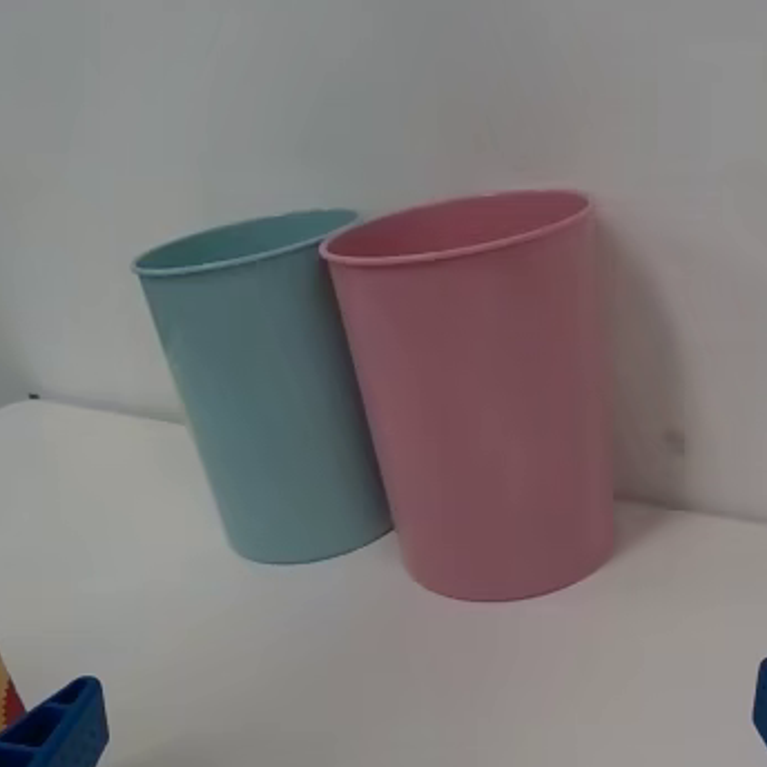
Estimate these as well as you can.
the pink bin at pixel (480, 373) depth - 48.9 centimetres
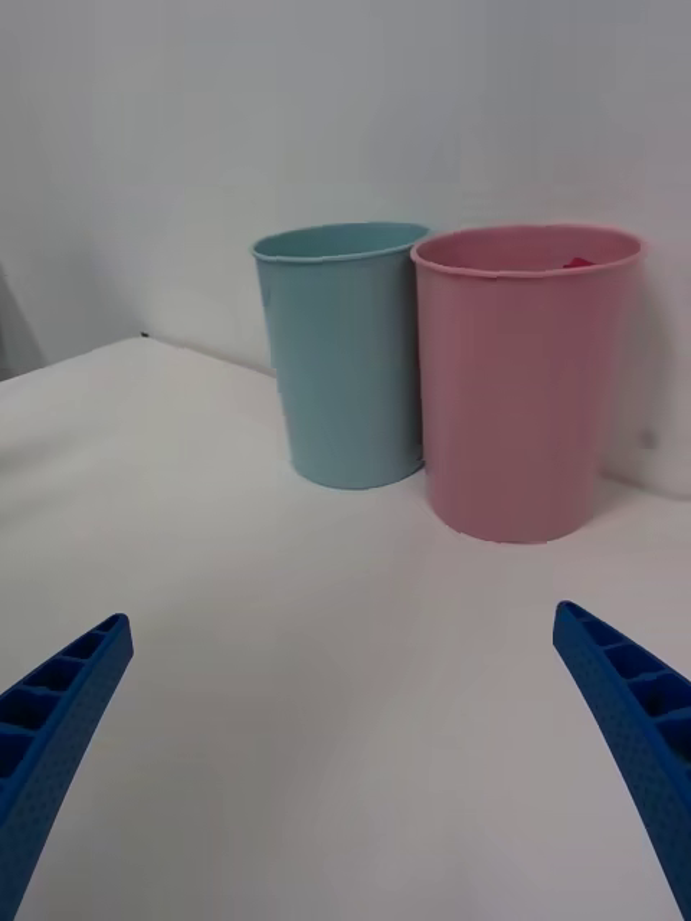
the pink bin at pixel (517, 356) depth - 38.5 centimetres
